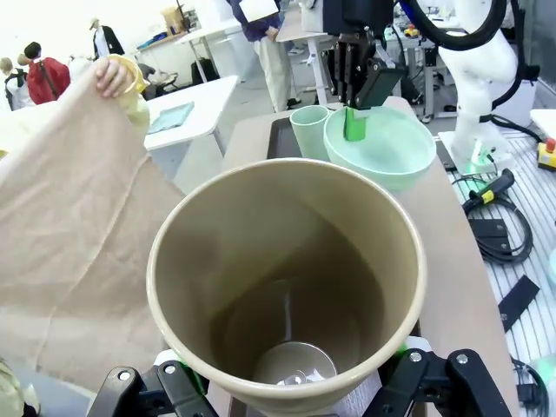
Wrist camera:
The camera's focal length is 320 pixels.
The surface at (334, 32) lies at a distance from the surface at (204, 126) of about 99.2 cm.
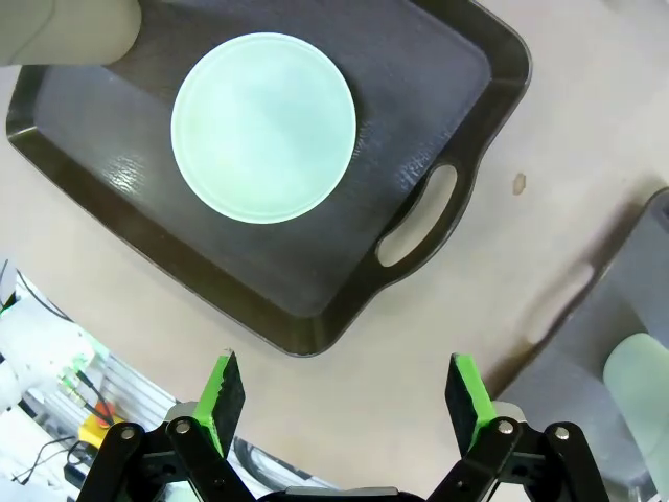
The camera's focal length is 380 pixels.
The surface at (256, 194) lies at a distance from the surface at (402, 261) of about 10.6 cm.
